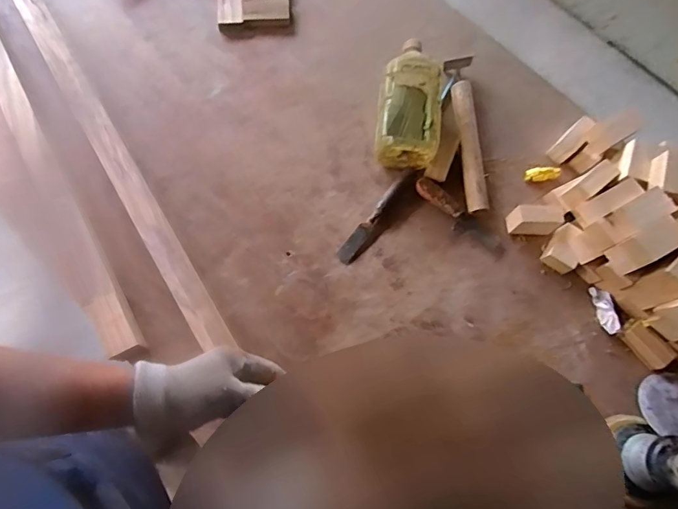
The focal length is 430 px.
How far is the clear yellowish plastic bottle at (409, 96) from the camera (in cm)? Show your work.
Opposite edges: (415, 40), (402, 170)
Physical span ≈ 20.9 cm
Apparent span = √((415 - 402)² + (170 - 40)²) = 131 px
Depth = focal length × physical span / apparent span = 430 × 20.9 / 131 = 68.6 cm
